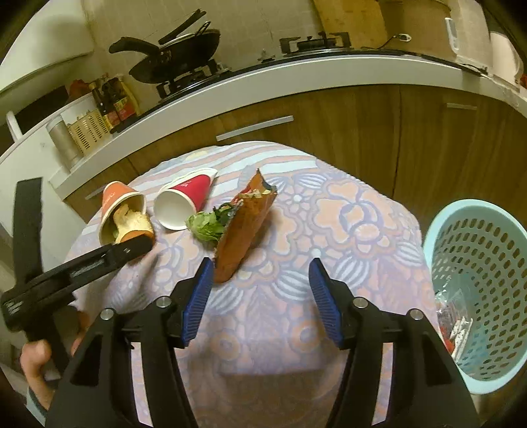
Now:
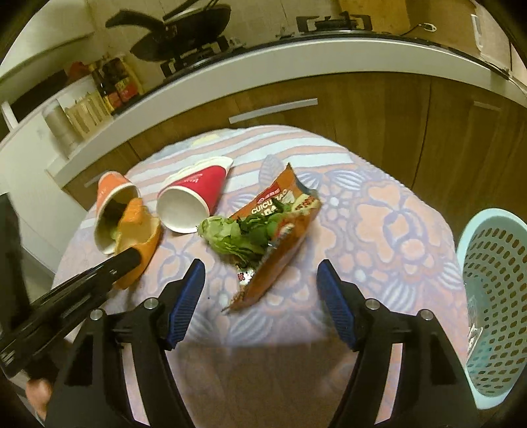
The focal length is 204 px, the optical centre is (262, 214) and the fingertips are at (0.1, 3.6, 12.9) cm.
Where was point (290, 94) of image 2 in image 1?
[270, 112]
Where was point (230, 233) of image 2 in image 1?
[209, 221]
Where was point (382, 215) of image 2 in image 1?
[339, 206]
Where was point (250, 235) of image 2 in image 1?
[222, 220]
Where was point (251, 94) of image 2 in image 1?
[235, 114]
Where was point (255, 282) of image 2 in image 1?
[226, 260]
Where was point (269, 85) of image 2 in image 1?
[252, 105]
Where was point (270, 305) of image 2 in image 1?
[241, 279]
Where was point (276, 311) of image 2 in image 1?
[246, 284]
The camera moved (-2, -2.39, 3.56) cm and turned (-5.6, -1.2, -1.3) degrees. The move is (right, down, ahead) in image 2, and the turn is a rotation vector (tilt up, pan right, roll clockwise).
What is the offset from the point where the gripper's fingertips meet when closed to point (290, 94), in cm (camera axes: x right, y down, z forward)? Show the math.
Match in image 1: (270, 112)
Lens distortion: too large to triangulate
Depth ≈ 26.8 cm
Right of the camera ≈ 4.2 cm
Down from the camera ≈ -18.3 cm
Offset = (right, down, depth) - fingertips = (4.2, -18.3, 26.8) - (0.1, 3.6, 12.9) = (4.1, -21.9, 13.9) cm
Would closing now pinch that exact spot? no
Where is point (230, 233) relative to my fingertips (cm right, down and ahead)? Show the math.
Match in image 1: (209, 221)
Lens distortion: small
With the camera's turn undone = (209, 221) rotated by (5.6, 1.2, 1.3) degrees = (214, 200)
Disparity in y = 200 - 233 = -33 px
Pixels from centre = 200 - 214 = -14 px
Depth = (focal length · move down - pixels from centre · move ahead) / disparity = (204 · (-2.39) - (-14) · 3.56) / (-33) = (-487.56 - (-49.84)) / (-33) = -437.72 / (-33) = 13.3 cm
Right of the camera = (x - centre x) · depth / focal length = (230 - 262) · 13.3 / 204 = -2.1 cm
Down from the camera = (y - centre y) · depth / focal length = (233 - 214) · 13.3 / 204 = 1.2 cm
Offset = (right, down, depth) - fingertips = (-2.1, 1.2, 13.3) - (0.1, 3.6, 12.9) = (-2.2, -2.4, 0.4) cm
Would closing now pinch that exact spot? no
